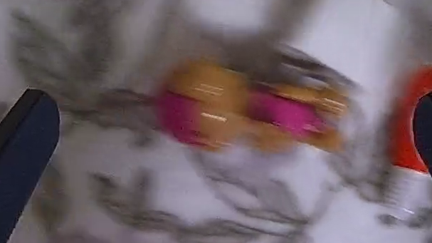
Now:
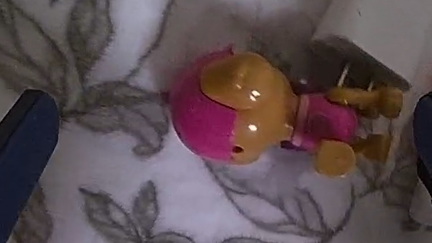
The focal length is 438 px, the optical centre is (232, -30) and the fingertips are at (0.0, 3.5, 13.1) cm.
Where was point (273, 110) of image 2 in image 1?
[230, 107]
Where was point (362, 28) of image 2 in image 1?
[316, 40]
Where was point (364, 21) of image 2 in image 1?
[317, 34]
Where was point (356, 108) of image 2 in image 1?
[306, 105]
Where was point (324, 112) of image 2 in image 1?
[273, 107]
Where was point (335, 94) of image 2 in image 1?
[283, 92]
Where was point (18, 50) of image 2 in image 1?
[48, 66]
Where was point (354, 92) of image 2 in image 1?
[299, 91]
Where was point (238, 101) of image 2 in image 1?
[201, 100]
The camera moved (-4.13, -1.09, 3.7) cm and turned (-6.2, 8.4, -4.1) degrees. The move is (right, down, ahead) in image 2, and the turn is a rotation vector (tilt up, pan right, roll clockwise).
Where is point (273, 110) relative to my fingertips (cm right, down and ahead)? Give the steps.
In image 1: (230, 107)
Lens distortion: small
Without the rotation = (230, 107) rotated by (6.2, -8.4, 4.1) degrees = (158, 55)
Disparity in x = 158 - 273 = -115 px
Pixels from centre = 158 - 232 = -74 px
Depth = (focal length · move right - pixels from centre · move ahead) / disparity = (438 · (-4.13) - (-74) · 3.7) / (-115) = (-1808.94 - (-273.8)) / (-115) = -1535.14 / (-115) = 13.3 cm
Right of the camera = (x - centre x) · depth / focal length = (273 - 232) · 13.3 / 438 = 1.2 cm
Down from the camera = (y - centre y) · depth / focal length = (110 - (-30)) · 13.3 / 438 = 4.3 cm
From the fingertips = (right, down, depth) - fingertips = (1.2, 4.3, 13.3) - (0.0, 3.5, 13.1) = (1.2, 0.8, 0.2) cm
Between the fingers? maybe
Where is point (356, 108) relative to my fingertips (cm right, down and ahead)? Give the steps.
In image 1: (306, 105)
Lens distortion: large, but it mostly cancels out here
Without the rotation = (306, 105) rotated by (6.2, -8.4, 4.1) degrees = (232, 56)
Disparity in x = 232 - 356 = -124 px
Pixels from centre = 232 - 232 = 0 px
Depth = (focal length · move right - pixels from centre · move ahead) / disparity = (438 · (-4.13) - 0 · 3.7) / (-124) = (-1808.94 - 0) / (-124) = -1808.94 / (-124) = 14.6 cm
Right of the camera ≈ 4.4 cm
Down from the camera ≈ 4.9 cm
From the fingertips = (right, down, depth) - fingertips = (4.4, 4.9, 14.6) - (0.0, 3.5, 13.1) = (4.4, 1.4, 1.5) cm
Between the fingers? maybe
